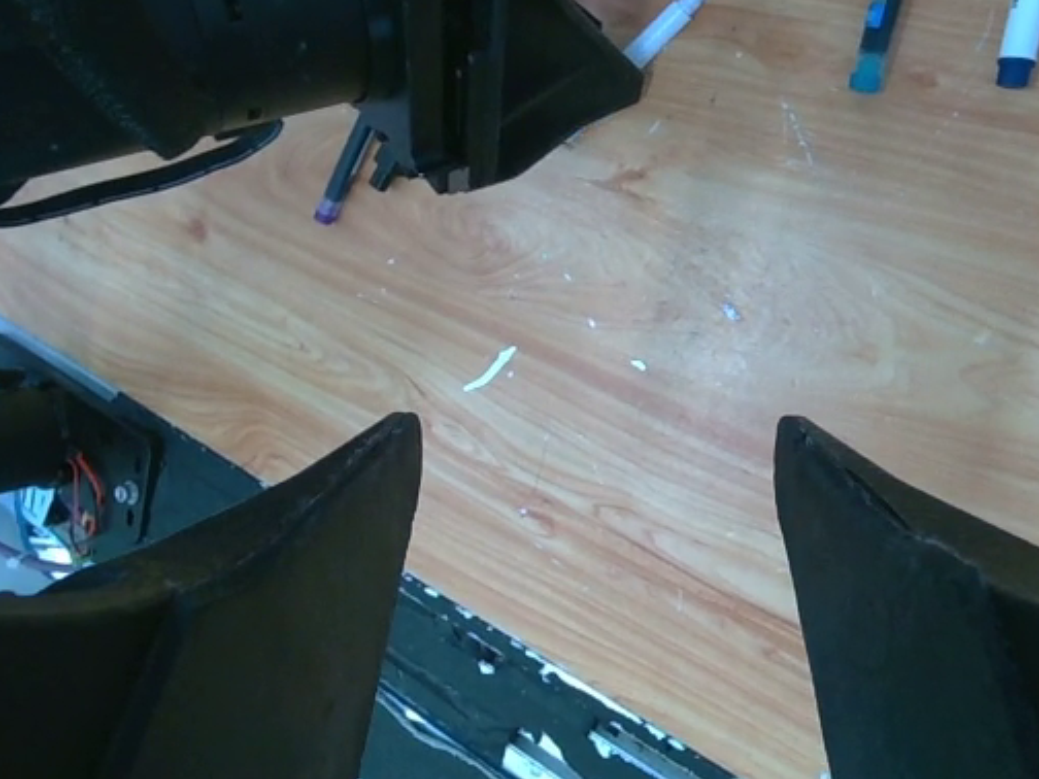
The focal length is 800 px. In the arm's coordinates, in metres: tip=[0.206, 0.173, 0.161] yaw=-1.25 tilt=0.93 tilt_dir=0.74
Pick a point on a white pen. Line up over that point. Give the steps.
White pen: pixel (679, 13)
Where the gripper would land: (789, 367)
Gap right in the picture ~ -0.041 m
Gap up in the picture ~ 0.127 m
Picture right, in the arm's axes = (cos(yaw), sin(yaw)) = (cos(-1.25), sin(-1.25)) = (0.315, -0.949)
Picture up, in the arm's axes = (-sin(yaw), cos(yaw)) = (0.949, 0.315)
Move = gap right * picture right + gap up * picture up = -0.041 * (0.315, -0.949) + 0.127 * (0.949, 0.315) = (0.108, 0.079) m
Target = tip + move = (0.206, 0.173) + (0.108, 0.079) = (0.314, 0.252) m
Distance to move = sqrt(0.108**2 + 0.079**2) = 0.134 m
Lined up already (within 0.02 m)? 0.134 >= 0.02, so no
